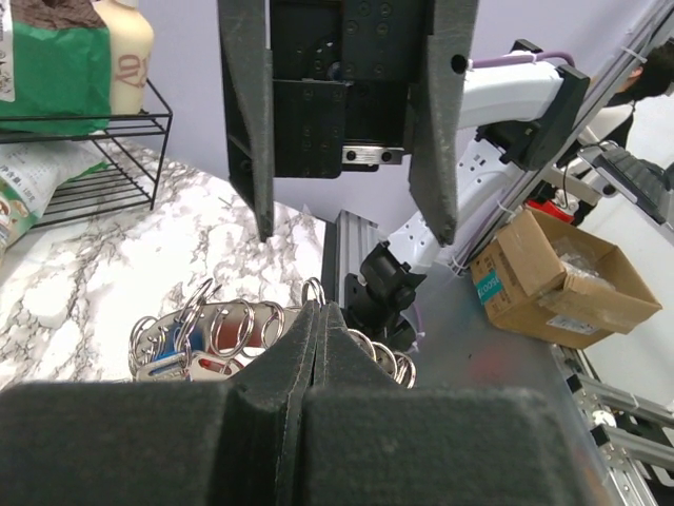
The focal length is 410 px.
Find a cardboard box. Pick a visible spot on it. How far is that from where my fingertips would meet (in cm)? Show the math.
Where the fingertips would meet: at (322, 310), depth ~ 14.9 cm
Cardboard box: at (534, 294), depth ~ 76.5 cm
Ahead = object depth - fingertip depth = 76.5 - 14.9 = 61.6 cm
Right of the fingertips ~ 36.9 cm
Down from the fingertips ~ 4.9 cm
Straight-line distance = sqrt(ahead**2 + right**2 + down**2) = sqrt(61.6**2 + 36.9**2 + 4.9**2) = 72.0 cm
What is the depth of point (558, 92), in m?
0.428
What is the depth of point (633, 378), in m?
2.184
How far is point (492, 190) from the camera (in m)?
0.526
